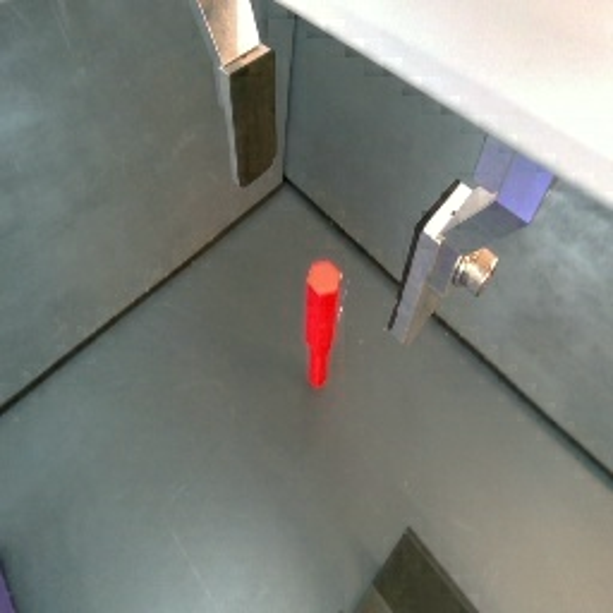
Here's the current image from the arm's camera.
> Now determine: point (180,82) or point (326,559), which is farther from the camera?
point (180,82)
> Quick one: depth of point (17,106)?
30.2 centimeters
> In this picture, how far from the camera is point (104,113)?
33.4 centimeters
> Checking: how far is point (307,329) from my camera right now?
27.3 centimeters
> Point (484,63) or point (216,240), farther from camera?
point (216,240)
